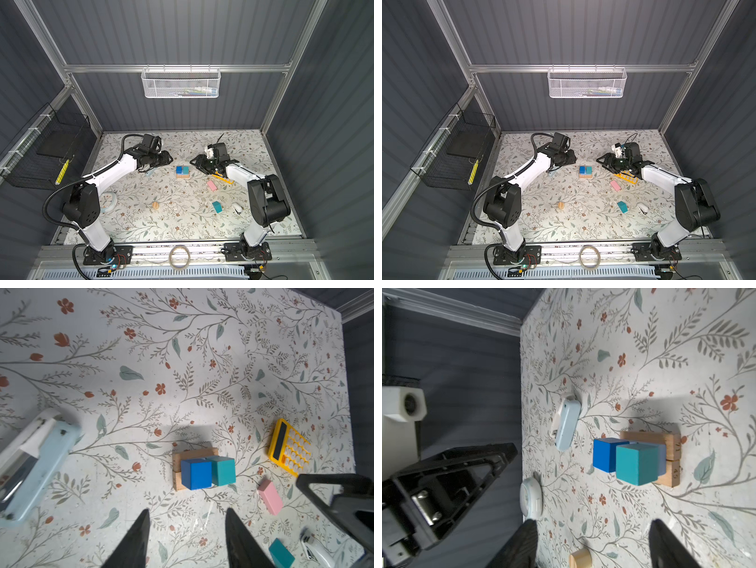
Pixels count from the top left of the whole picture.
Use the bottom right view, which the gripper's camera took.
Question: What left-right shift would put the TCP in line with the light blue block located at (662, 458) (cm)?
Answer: Right: 7.0 centimeters.

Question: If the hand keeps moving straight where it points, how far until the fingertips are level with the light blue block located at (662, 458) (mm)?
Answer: 91 millimeters.

